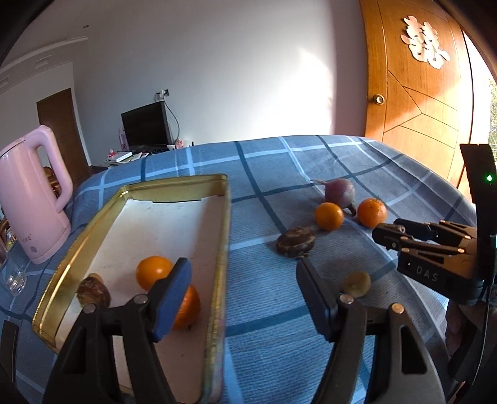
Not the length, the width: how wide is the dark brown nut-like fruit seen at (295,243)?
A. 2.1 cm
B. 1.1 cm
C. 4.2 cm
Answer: C
